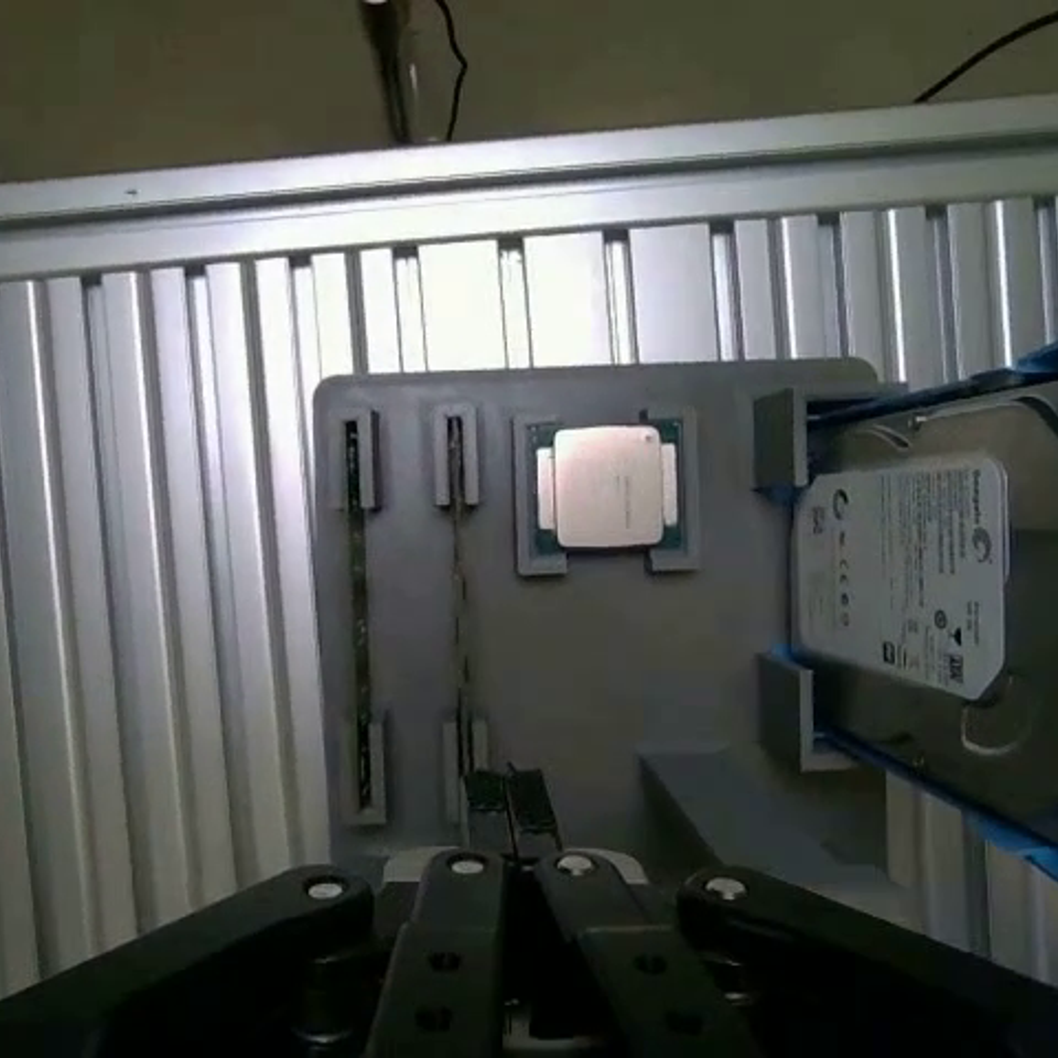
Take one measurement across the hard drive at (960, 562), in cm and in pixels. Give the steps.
Physical span ≈ 10.3 cm
Opposite edges: (958, 387), (965, 801)
Span in the image = √((965 − 958)² + (801 − 387)²) = 414 px
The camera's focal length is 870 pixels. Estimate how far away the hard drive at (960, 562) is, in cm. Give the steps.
Distance = focal length × physical span / span in the image = 870 × 10.3 / 414 = 21.6 cm
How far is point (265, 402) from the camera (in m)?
0.327
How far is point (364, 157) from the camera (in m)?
0.323
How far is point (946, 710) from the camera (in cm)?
21.9
